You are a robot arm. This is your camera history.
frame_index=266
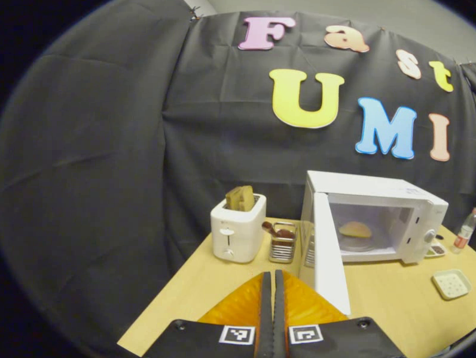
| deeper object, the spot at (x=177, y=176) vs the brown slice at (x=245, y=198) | spot at (x=177, y=176) |
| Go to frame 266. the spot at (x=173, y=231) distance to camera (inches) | 40 |
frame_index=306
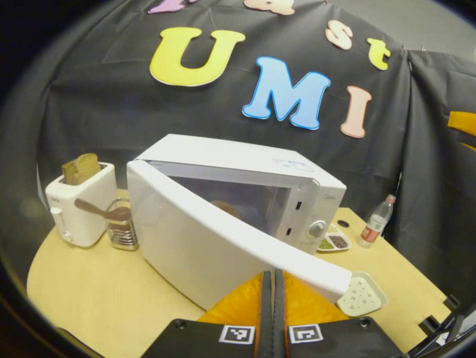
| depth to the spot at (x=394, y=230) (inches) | 30 |
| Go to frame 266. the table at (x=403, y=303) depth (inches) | 10 |
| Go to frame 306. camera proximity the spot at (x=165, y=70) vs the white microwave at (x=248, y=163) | white microwave at (x=248, y=163) |
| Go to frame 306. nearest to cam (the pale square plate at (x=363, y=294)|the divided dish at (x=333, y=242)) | pale square plate |
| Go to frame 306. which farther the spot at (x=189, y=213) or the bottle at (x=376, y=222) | bottle at (x=376, y=222) |
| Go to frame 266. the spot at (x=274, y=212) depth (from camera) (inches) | 34 |
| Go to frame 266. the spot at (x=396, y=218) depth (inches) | 19 |
